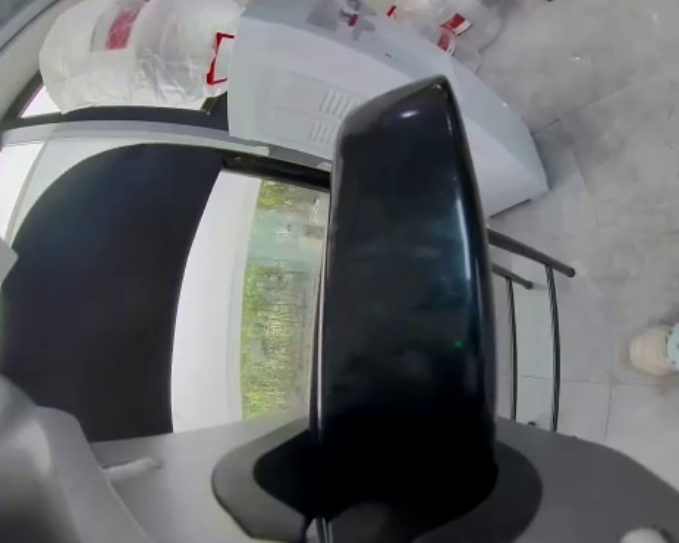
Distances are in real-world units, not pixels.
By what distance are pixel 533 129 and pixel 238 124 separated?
0.87 meters

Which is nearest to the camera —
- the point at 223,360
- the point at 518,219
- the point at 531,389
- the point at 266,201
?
the point at 531,389

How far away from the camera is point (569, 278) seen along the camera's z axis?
0.40 metres

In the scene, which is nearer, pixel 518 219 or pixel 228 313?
pixel 518 219

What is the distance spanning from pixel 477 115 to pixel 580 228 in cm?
41.0

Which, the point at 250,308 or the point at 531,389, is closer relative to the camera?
the point at 531,389

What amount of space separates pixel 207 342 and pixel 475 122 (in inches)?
38.87

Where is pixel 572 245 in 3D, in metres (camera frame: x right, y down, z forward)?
(0.617, -0.090, 0.403)

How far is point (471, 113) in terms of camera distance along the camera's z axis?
358 mm

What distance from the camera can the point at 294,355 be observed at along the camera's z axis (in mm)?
855

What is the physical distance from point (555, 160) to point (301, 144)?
2.413 ft

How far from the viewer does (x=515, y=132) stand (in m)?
0.45

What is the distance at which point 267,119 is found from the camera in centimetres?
41.2

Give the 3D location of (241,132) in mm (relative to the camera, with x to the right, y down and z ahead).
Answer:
(-220, -301, 443)

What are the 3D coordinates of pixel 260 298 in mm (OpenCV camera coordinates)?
(-309, 101, 856)

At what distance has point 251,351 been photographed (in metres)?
0.79

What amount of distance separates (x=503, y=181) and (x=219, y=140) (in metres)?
1.05

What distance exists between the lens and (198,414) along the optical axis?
64.9cm

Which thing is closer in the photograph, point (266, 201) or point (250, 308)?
point (250, 308)

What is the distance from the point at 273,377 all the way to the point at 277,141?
77.0 cm

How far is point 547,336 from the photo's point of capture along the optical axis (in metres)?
0.43

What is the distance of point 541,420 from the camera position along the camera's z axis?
0.38 meters

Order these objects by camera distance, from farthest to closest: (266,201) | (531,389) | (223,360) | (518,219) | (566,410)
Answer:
(266,201) > (223,360) > (518,219) > (531,389) > (566,410)
